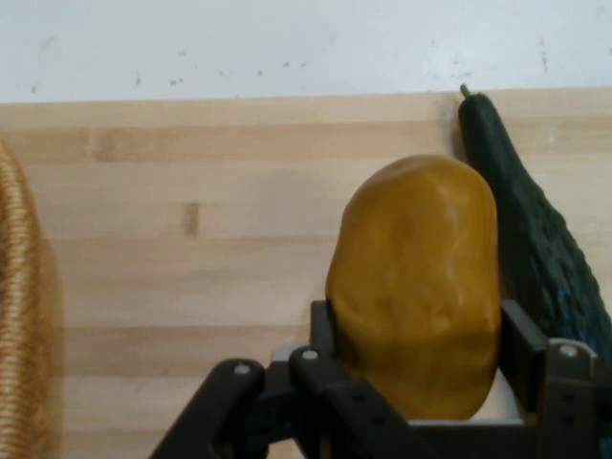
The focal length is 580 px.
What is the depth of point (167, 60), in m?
0.378
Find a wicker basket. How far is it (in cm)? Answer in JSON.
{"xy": [26, 353], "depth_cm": 21.0}
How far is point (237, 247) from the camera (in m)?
0.303
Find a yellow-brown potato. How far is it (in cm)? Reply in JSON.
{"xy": [413, 287], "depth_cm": 16.0}
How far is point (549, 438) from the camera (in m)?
0.097
